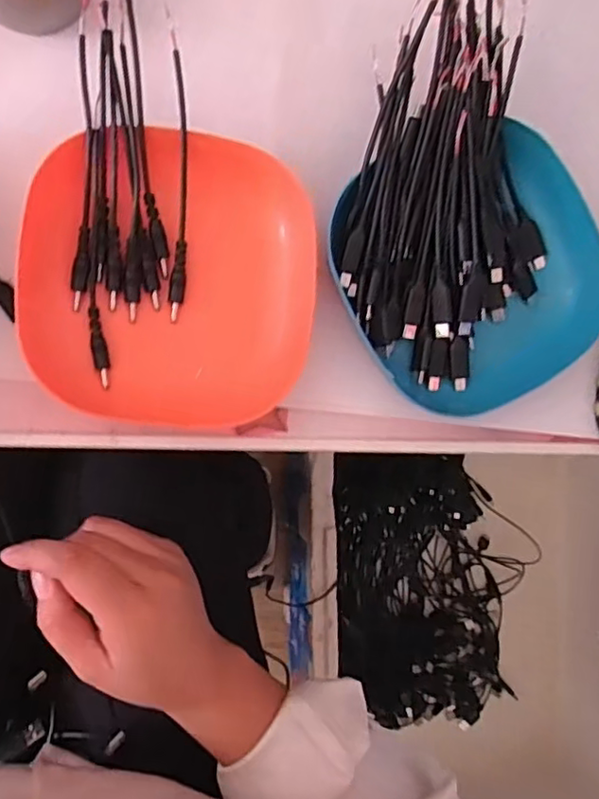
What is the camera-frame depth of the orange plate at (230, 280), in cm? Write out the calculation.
Edge pixels: (14, 282), (317, 280)
Real size parallel to the image plane ≈ 15.1 cm
Apparent size = sqrt((317 - 14)^2 + (282 - 280)^2) = 303 px
Focal length ≈ 620 px
Depth = focal length * real size / apparent size = 620 * 15.1 / 303 = 30.9 cm
